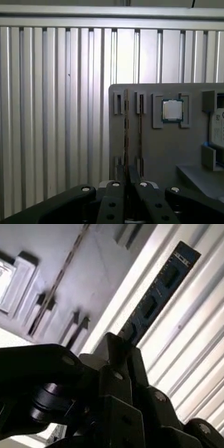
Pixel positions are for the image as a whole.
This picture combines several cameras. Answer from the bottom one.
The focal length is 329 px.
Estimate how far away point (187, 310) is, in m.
0.31
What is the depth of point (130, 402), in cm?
10.8
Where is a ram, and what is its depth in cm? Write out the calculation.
Position in the image: (160, 290)
Edges: (126, 338), (190, 248)
Span in pixels = √((190 − 126)² + (338 − 248)²) = 110 px
Physical span ≈ 4.8 cm
Depth = focal length × physical span / span in pixels = 329 × 4.8 / 110 = 14.4 cm
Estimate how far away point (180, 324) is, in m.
0.32
